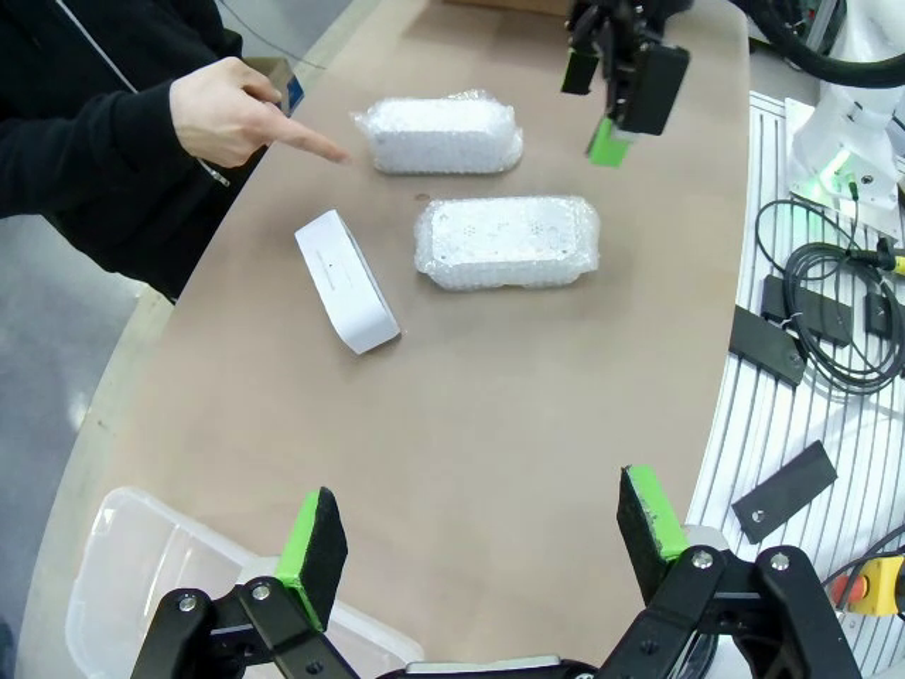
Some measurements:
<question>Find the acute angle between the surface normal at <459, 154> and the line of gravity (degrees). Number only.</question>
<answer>90</answer>
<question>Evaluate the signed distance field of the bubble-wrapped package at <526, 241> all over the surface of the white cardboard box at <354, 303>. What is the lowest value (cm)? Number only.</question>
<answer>4</answer>
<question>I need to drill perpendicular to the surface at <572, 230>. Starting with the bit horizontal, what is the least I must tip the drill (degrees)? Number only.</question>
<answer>82</answer>
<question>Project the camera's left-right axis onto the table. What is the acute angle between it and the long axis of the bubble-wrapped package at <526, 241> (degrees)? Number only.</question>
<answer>0</answer>
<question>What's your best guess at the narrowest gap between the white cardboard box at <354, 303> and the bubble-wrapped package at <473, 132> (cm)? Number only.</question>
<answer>10</answer>
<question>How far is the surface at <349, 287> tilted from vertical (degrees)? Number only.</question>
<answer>88</answer>
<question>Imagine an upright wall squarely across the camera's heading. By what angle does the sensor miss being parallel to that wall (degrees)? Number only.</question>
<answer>68</answer>
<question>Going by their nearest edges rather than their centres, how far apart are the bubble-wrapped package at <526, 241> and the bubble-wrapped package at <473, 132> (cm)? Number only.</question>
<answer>7</answer>
